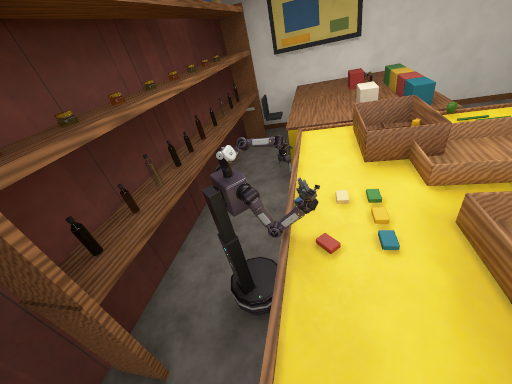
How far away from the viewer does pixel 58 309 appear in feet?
4.360

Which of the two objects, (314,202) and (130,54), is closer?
(314,202)

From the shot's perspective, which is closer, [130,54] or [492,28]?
[130,54]

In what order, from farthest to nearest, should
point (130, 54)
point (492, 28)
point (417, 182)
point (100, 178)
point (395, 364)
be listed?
point (492, 28)
point (130, 54)
point (100, 178)
point (417, 182)
point (395, 364)

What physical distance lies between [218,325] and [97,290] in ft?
4.005

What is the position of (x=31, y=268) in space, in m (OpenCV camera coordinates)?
(-1.076, 0.367, 1.112)

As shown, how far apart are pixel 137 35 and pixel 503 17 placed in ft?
20.301

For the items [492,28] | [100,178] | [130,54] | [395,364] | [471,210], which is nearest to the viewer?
[395,364]

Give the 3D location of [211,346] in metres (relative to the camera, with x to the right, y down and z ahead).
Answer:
(-0.395, 1.373, 2.062)

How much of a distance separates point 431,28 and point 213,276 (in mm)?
5948

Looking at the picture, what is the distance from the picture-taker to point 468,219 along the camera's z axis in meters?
1.275

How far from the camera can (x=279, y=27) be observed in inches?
191.49

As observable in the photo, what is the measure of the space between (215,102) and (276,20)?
221.3 cm

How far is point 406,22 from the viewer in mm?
4501

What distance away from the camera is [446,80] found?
491.2 centimetres

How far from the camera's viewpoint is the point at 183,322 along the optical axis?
7.535 feet

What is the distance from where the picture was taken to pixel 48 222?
1.674 meters

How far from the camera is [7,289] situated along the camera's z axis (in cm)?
136.3

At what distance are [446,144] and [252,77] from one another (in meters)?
4.057

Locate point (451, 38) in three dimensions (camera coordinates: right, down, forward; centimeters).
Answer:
(379.8, -298.2, 450.7)

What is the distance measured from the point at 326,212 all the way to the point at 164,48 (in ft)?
9.785

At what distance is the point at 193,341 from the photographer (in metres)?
2.128
